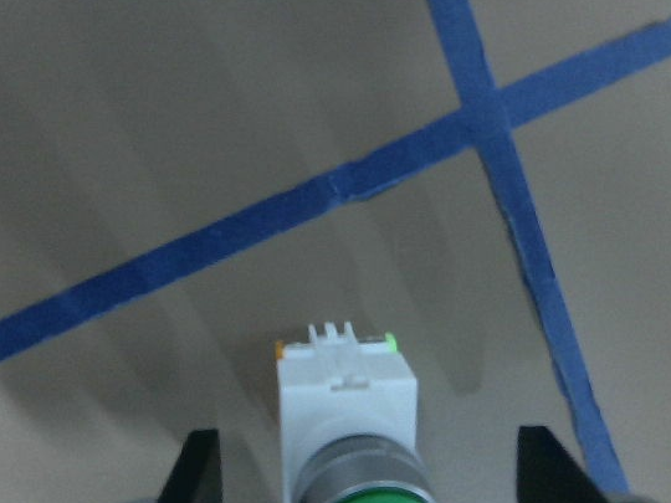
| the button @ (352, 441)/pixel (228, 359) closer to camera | The button @ (352, 441). |
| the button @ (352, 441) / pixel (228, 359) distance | 5.2 centimeters. |
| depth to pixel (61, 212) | 13.7 centimeters. |
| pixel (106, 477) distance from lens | 15.8 centimeters. |
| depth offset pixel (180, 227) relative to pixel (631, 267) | -2.3 centimeters. |
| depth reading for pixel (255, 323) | 15.2 centimeters. |
